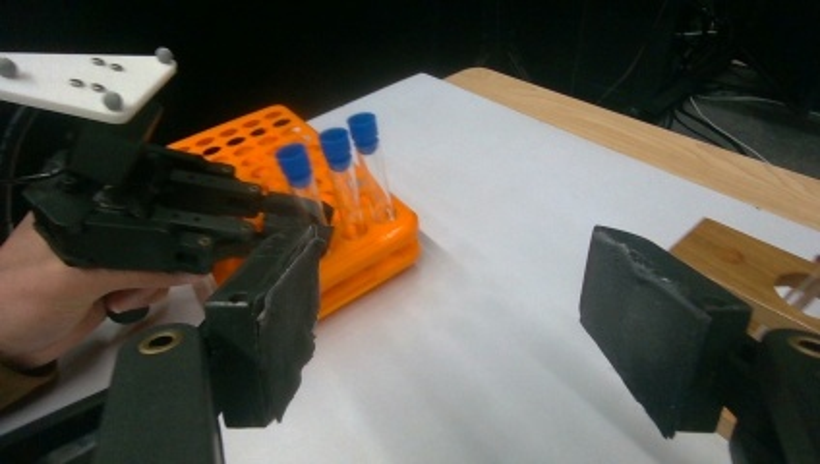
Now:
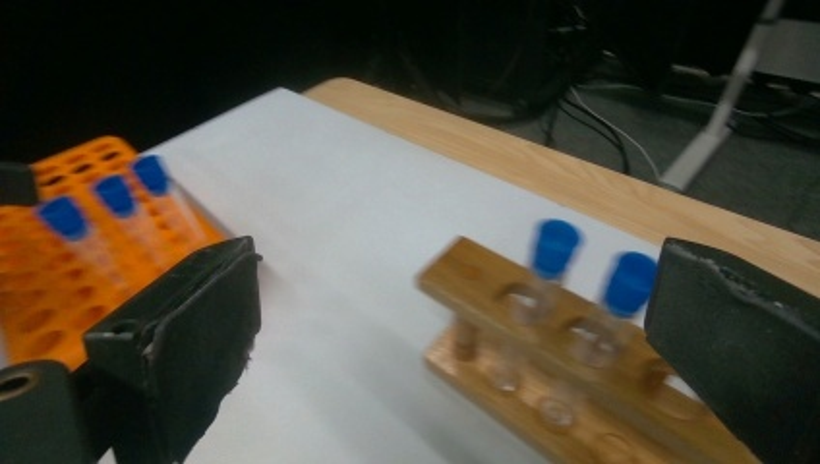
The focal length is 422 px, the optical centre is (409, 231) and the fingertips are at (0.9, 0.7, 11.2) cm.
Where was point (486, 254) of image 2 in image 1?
[744, 239]
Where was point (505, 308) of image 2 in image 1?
[782, 299]
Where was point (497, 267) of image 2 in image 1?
[765, 254]
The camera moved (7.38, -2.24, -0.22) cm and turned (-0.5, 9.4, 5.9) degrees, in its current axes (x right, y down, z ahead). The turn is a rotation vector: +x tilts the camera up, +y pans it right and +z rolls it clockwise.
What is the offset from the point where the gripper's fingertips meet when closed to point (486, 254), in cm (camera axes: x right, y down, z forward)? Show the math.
Match in image 1: (744, 239)
Lens distortion: small
Without the rotation = (744, 239) rotated by (0.5, -9.4, -5.9) degrees = (642, 207)
Parallax in x = 642 − 486 = 156 px
Pixels from centre = 642 − 409 = 233 px
Depth = (focal length × move right − pixels from centre × move ahead) / parallax = (422 × 7.38 − 233 × (-0.22)) / 156 = (3114.36 − (-51.26)) / 156 = 3165.62 / 156 = 20.3 cm
Right of the camera = (x − centre x) × depth / focal length = (486 − 409) × 20.3 / 422 = 3.7 cm
Down from the camera = (y − centre y) × depth / focal length = (254 − 231) × 20.3 / 422 = 1.1 cm
Offset = (right, down, depth) − fingertips = (3.7, 1.1, 20.3) − (0.9, 0.7, 11.2) = (2.8, 0.4, 9.1) cm
Between the fingers? no
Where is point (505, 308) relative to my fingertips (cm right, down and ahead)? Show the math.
Match in image 1: (782, 299)
Lens distortion: small
Without the rotation = (782, 299) rotated by (0.5, -9.4, -5.9) degrees = (677, 257)
Parallax in x = 677 − 505 = 172 px
Pixels from centre = 677 − 409 = 268 px
Depth = (focal length × move right − pixels from centre × move ahead) / parallax = (422 × 7.38 − 268 × (-0.22)) / 172 = (3114.36 − (-58.96)) / 172 = 3173.32 / 172 = 18.4 cm
Right of the camera = (x − centre x) × depth / focal length = (505 − 409) × 18.4 / 422 = 4.2 cm
Down from the camera = (y − centre y) × depth / focal length = (308 − 231) × 18.4 / 422 = 3.4 cm
Offset = (right, down, depth) − fingertips = (4.2, 3.4, 18.4) − (0.9, 0.7, 11.2) = (3.3, 2.7, 7.2) cm
Between the fingers? no
